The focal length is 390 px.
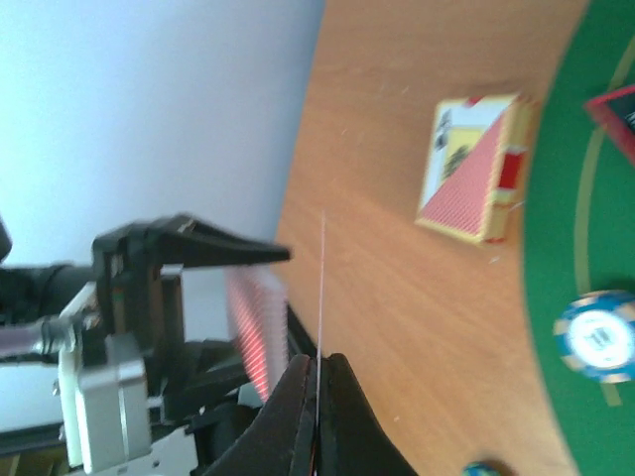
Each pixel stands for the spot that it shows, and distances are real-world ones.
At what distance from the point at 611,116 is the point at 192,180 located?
19.74 inches

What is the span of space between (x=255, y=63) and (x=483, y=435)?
1.644 feet

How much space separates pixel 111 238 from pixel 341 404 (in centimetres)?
17.1

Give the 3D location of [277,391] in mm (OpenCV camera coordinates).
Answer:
(-7, 28, 70)

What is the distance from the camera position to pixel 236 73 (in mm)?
527

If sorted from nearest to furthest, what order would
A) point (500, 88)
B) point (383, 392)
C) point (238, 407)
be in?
point (500, 88) → point (383, 392) → point (238, 407)

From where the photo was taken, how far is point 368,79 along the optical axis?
0.402 m

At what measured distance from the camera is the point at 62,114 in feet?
1.551

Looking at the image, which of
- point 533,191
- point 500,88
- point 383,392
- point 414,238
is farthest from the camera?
point 383,392

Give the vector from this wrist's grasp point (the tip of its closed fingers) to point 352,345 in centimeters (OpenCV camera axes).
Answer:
(3.6, 8.1, 31.6)

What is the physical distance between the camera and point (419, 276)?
12.83 inches

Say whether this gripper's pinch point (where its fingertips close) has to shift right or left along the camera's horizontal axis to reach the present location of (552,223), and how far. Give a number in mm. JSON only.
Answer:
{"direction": "right", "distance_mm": 136}

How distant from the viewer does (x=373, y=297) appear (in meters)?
0.382

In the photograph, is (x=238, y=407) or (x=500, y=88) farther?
(x=238, y=407)

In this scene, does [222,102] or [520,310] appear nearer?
[520,310]

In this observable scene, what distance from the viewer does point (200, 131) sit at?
54.3 cm

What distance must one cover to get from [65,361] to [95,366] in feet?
0.035

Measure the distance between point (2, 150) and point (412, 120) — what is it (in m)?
0.482

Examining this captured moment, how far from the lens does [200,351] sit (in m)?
0.244

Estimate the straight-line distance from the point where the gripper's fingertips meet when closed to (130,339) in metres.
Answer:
0.110

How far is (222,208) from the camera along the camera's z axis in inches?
23.86

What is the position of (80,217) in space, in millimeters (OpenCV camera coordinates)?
(-328, -27, 533)

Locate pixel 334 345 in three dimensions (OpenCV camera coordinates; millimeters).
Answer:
(19, 124, 445)

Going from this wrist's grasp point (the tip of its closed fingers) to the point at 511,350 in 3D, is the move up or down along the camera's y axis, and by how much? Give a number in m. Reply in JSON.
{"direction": "down", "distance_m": 0.039}

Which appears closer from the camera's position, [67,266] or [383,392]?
[67,266]

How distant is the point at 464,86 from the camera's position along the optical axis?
28.9 cm

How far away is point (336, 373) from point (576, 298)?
19.3 centimetres
